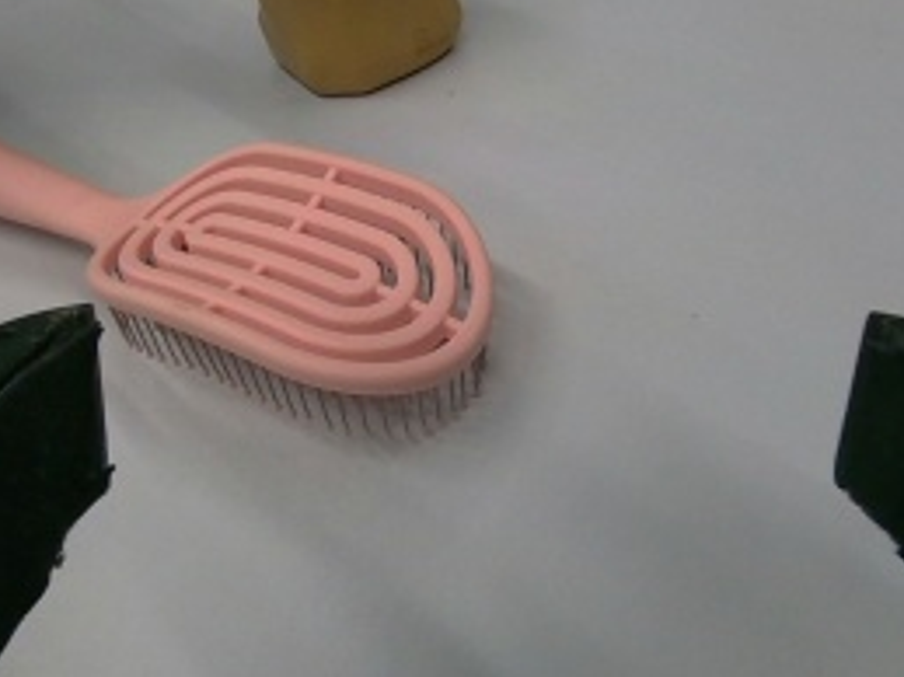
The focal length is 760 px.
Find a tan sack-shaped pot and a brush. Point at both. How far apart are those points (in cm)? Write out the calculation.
Tan sack-shaped pot: at (361, 8), depth ~ 28.9 cm
Brush: at (287, 277), depth ~ 19.8 cm
Gap across the image ~ 10.3 cm
Depth gap = 28.9 - 19.8 = 9.1 cm
Total distance = sqrt(gap across the image**2 + depth gap**2) = sqrt(10.3**2 + 9.1**2) = 13.7 cm
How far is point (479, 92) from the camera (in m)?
0.307
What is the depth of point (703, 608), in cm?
15.8
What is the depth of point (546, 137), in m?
0.280
